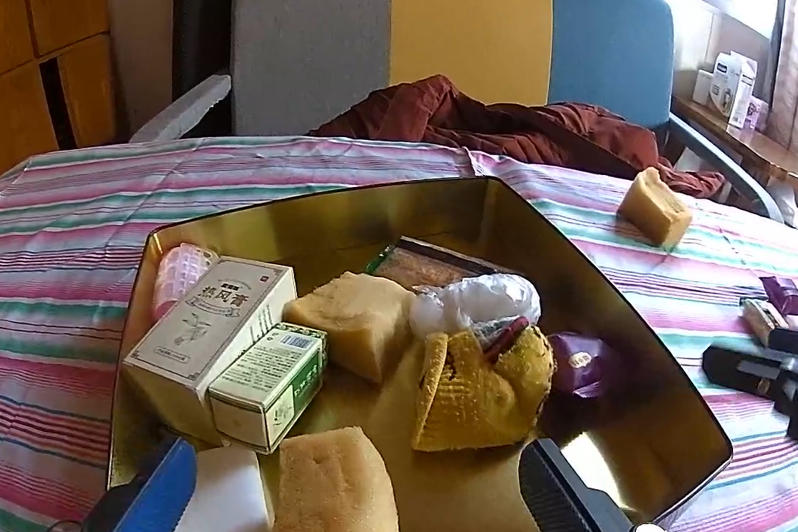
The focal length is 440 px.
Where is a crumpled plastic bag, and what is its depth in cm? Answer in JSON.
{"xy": [480, 303], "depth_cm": 23.8}
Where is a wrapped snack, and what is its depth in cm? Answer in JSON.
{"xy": [430, 266], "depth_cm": 29.9}
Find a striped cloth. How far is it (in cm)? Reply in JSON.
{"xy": [1, 274], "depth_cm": 34.5}
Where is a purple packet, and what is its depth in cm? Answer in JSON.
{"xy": [581, 363], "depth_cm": 21.2}
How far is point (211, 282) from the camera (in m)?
0.240
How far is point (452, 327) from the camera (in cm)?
23.7
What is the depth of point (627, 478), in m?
0.197
